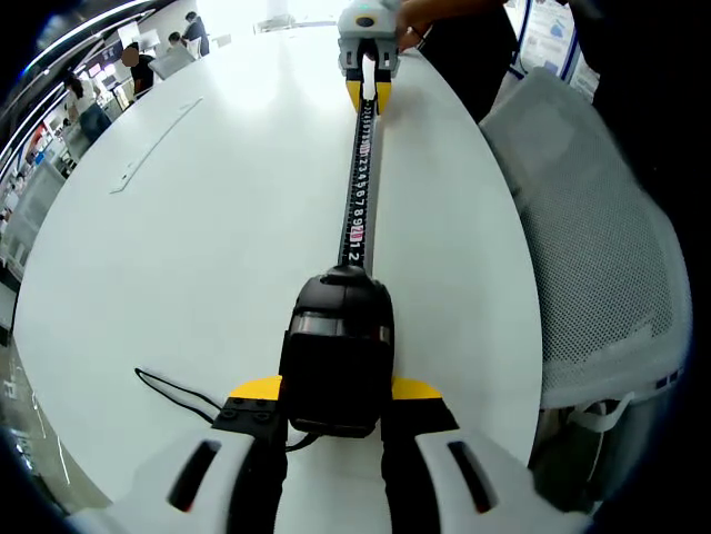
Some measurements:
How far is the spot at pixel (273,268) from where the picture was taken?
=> 18.9 centimetres
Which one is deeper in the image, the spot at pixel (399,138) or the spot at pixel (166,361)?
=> The spot at pixel (399,138)
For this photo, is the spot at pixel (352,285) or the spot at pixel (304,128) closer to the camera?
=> The spot at pixel (352,285)
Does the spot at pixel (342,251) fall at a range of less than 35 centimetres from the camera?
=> Yes
